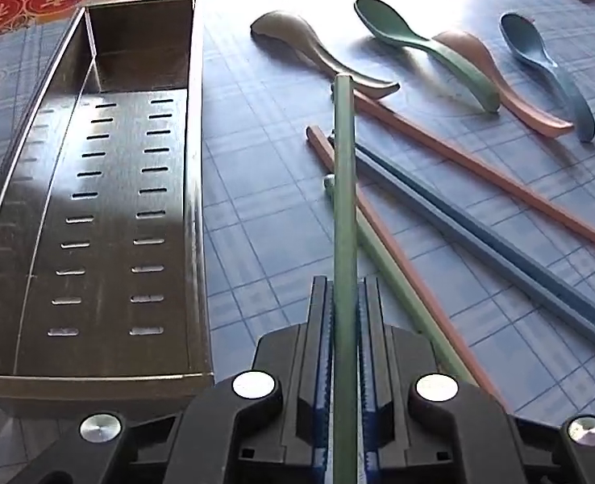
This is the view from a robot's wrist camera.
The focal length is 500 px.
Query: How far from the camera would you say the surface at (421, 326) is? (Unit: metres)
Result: 0.198 m
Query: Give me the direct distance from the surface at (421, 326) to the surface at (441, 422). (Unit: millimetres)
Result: 127 mm
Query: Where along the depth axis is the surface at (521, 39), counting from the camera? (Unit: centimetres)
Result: 34.5 cm
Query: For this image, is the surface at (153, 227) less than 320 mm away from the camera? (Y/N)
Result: Y
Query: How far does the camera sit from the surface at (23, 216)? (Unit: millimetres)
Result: 208 mm
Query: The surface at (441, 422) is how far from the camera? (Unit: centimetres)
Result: 7.4 cm
